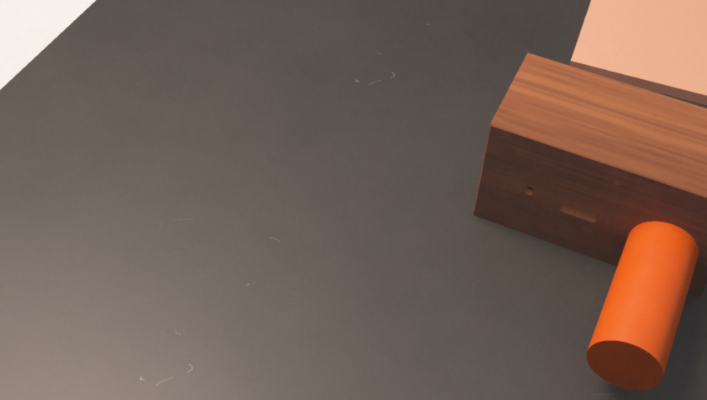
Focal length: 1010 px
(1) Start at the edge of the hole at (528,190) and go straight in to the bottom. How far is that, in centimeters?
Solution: 0.3 centimetres
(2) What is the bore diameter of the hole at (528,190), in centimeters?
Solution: 0.5 centimetres
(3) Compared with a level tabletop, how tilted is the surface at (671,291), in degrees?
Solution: 32°
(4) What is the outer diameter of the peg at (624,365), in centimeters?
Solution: 2.8 centimetres
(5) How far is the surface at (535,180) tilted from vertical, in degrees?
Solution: 0°
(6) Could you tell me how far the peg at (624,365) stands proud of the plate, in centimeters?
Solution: 6.2 centimetres
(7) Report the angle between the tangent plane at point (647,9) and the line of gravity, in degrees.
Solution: 90°
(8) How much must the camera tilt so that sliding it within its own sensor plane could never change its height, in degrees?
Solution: 41°
